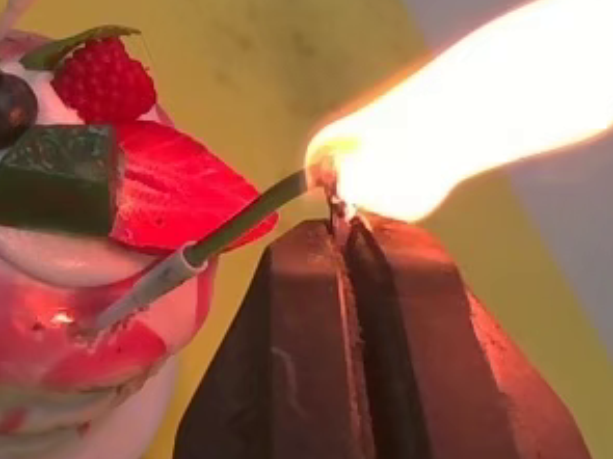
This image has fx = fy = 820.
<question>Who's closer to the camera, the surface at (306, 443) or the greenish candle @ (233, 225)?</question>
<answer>surface at (306, 443)</answer>
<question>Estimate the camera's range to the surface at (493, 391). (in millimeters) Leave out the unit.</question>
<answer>70</answer>
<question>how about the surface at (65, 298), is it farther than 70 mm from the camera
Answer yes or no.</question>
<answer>yes</answer>
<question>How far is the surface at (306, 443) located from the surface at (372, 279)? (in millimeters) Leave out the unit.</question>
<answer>23</answer>
